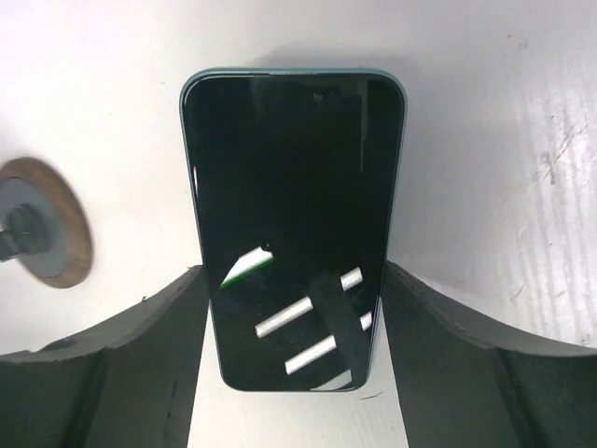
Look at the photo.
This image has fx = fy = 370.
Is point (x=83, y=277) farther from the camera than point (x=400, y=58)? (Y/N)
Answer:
Y
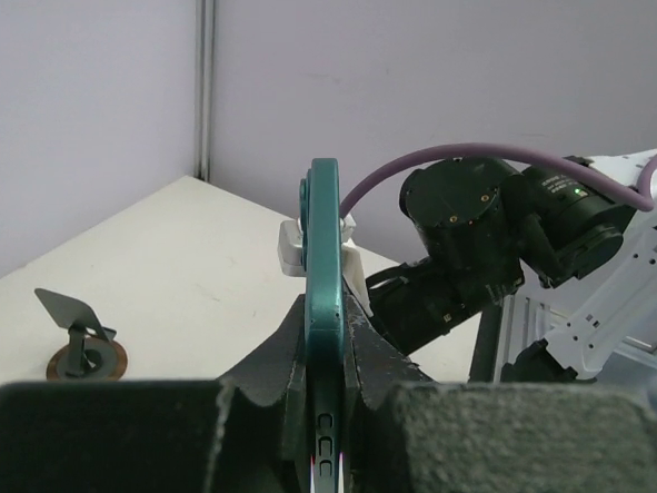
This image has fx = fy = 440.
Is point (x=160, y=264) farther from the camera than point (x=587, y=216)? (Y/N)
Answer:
Y
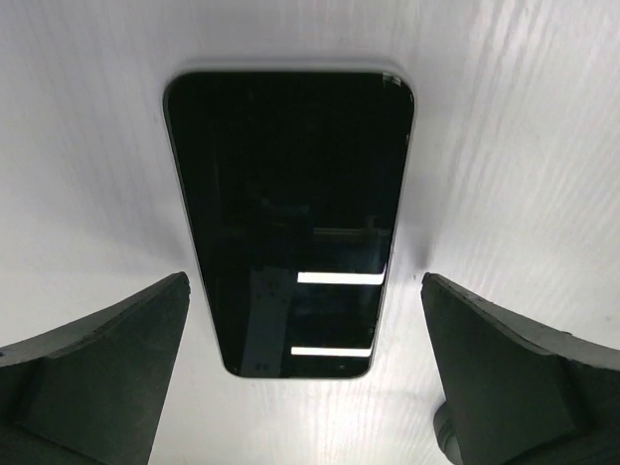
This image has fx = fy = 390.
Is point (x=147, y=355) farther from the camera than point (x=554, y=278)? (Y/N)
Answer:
N
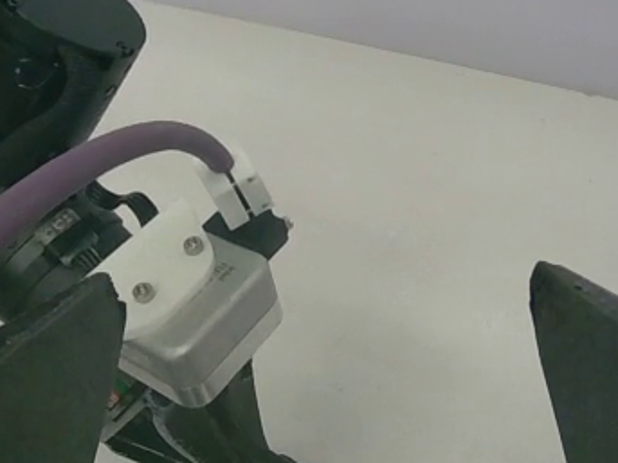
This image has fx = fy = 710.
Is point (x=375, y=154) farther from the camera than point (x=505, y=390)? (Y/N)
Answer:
Y
